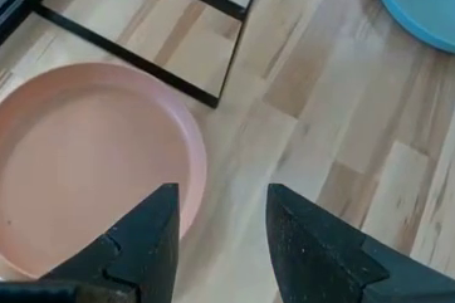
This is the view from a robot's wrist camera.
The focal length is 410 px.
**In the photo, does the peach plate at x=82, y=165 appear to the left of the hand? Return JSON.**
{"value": true}

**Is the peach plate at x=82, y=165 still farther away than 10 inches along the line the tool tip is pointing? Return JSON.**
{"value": false}

